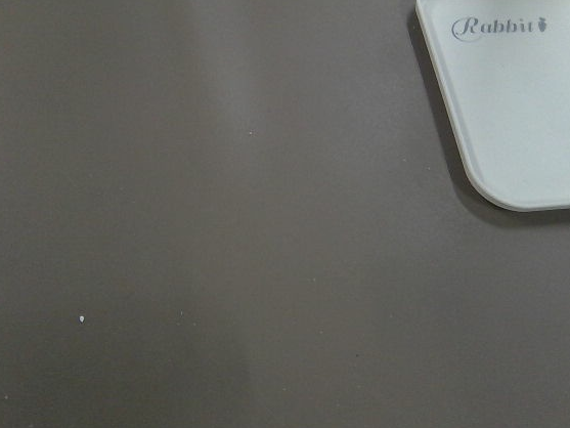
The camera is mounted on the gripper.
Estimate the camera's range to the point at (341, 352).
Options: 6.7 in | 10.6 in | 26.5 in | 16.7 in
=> 10.6 in
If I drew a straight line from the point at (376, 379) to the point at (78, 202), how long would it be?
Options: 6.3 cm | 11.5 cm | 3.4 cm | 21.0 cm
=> 21.0 cm
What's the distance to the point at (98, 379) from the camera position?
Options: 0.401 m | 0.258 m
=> 0.258 m
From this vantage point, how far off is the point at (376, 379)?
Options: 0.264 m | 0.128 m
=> 0.264 m
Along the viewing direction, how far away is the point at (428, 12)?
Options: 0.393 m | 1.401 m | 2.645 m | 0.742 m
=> 0.393 m
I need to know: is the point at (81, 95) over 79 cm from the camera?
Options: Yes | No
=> No
